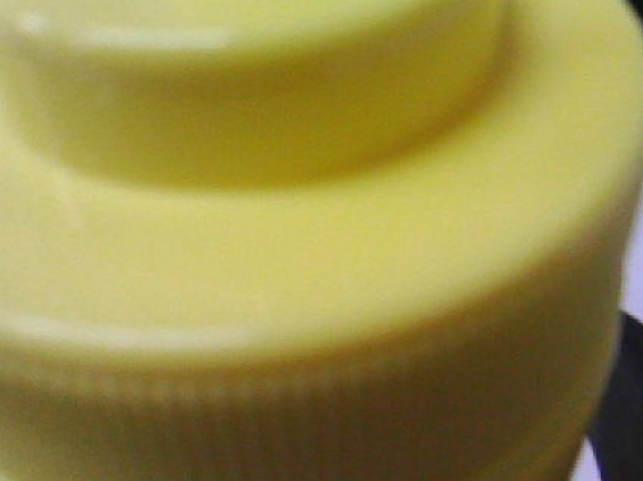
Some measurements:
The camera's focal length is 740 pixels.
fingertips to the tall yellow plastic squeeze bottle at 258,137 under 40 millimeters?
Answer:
no
